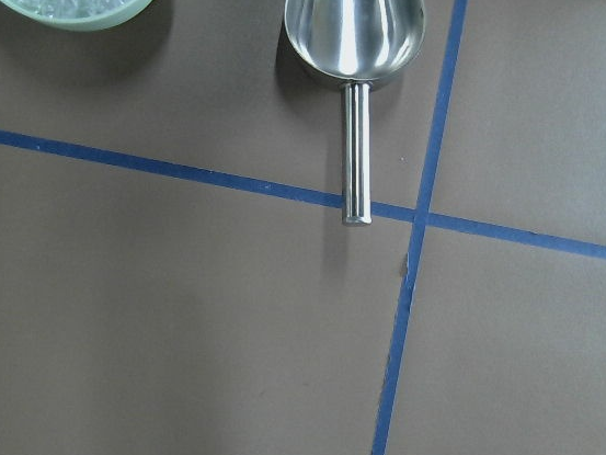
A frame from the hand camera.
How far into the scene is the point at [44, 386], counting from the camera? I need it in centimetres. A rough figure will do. It's about 36 centimetres away.
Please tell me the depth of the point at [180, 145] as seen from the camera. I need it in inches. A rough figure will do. Roughly 15 inches from the viewpoint.
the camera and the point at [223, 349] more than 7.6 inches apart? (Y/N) Y
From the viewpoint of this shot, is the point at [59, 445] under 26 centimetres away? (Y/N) N
